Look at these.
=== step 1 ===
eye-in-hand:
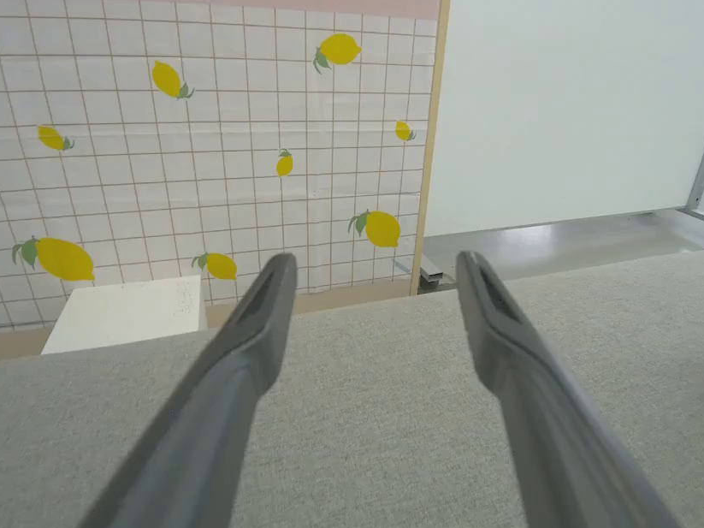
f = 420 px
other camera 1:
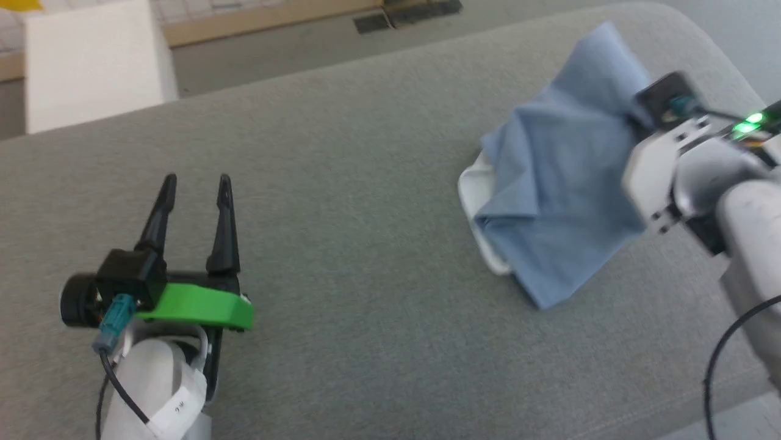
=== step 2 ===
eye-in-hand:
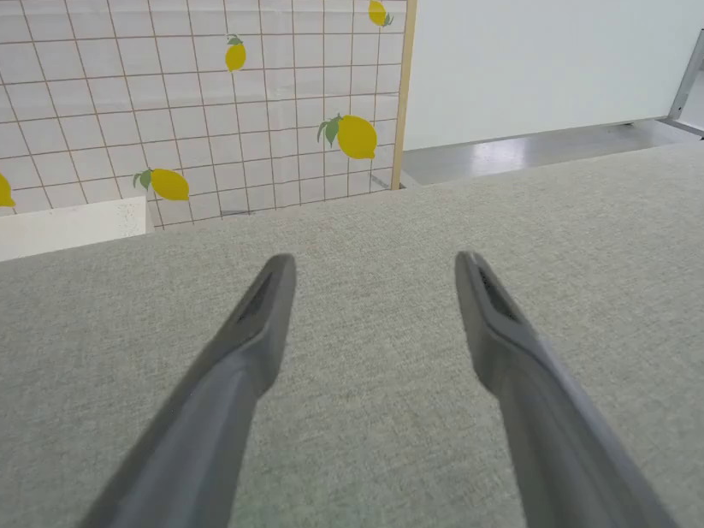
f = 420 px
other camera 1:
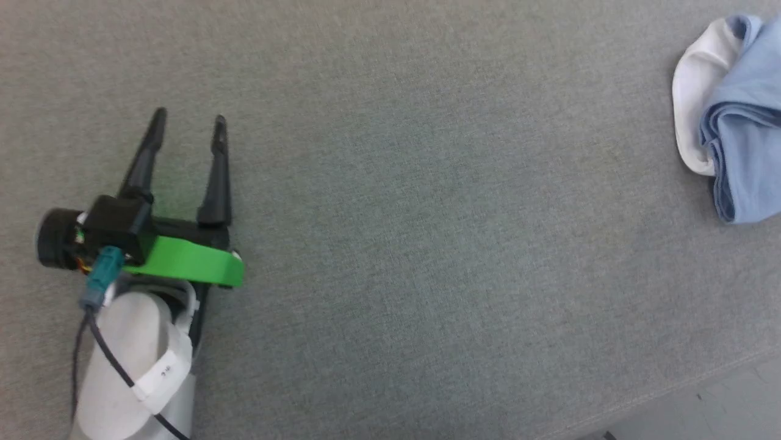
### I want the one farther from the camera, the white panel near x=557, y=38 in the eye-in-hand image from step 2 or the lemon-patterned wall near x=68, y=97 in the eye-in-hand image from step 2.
white panel

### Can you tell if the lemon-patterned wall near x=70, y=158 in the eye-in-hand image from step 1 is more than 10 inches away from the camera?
yes

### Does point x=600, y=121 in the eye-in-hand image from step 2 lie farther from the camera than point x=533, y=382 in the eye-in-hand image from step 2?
yes

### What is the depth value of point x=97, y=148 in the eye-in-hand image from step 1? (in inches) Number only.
26.0

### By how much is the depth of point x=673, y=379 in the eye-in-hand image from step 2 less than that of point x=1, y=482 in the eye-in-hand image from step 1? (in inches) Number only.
2.7

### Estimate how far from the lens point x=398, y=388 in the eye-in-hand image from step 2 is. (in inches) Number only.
5.6

